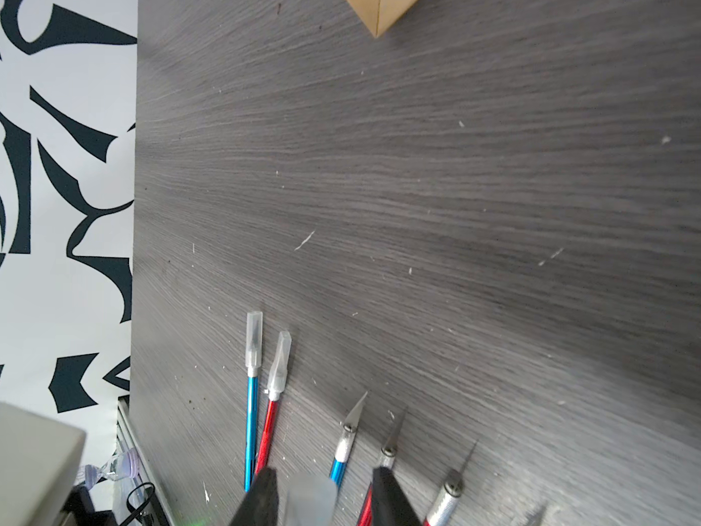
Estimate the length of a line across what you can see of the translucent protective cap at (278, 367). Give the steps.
Real size ≈ 5.0 cm
Edge pixels: (273, 400), (285, 331)
Apparent size = √((285 − 273)² + (400 − 331)²) = 70 px
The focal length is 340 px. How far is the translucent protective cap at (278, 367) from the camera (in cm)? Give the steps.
Depth = focal length × real size ÷ apparent size = 340 × 5.0 ÷ 70 = 24.3 cm
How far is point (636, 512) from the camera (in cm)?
10.9
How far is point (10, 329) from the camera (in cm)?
51.3
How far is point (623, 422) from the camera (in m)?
0.11
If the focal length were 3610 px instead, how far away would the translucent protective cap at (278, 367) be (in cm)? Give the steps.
Depth = focal length × real size ÷ apparent size = 3610 × 5.0 ÷ 70 = 257.9 cm
